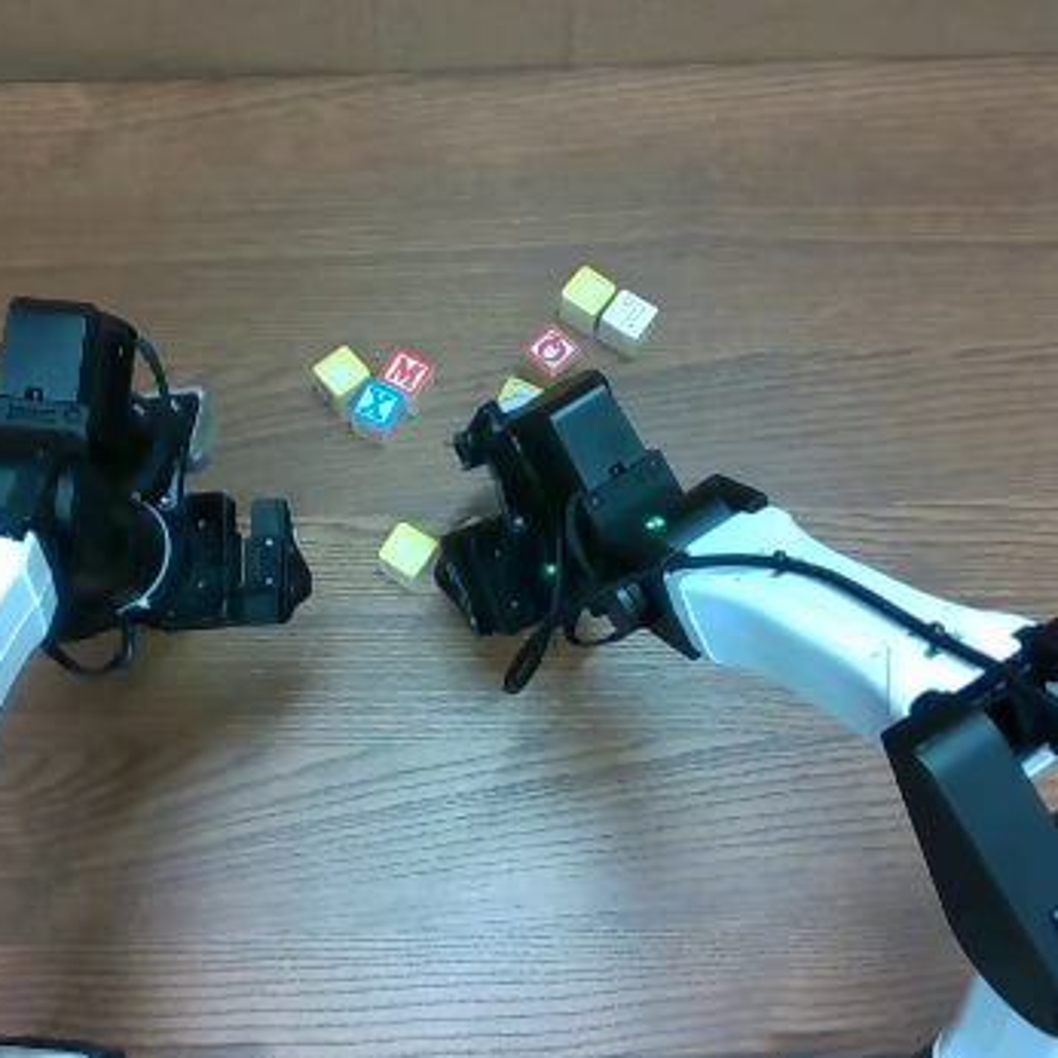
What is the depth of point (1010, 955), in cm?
48.2
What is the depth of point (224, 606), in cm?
69.6
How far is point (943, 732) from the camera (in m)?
0.470
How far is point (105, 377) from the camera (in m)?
0.635
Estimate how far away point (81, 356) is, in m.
0.611
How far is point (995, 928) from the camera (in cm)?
48.1
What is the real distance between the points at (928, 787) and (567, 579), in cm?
33.0
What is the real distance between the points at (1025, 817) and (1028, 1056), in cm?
17.2
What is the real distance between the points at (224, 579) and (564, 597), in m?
0.207
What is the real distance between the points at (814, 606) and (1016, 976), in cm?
15.6
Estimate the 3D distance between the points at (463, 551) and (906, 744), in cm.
39.1
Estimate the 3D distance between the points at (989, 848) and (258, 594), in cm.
37.8
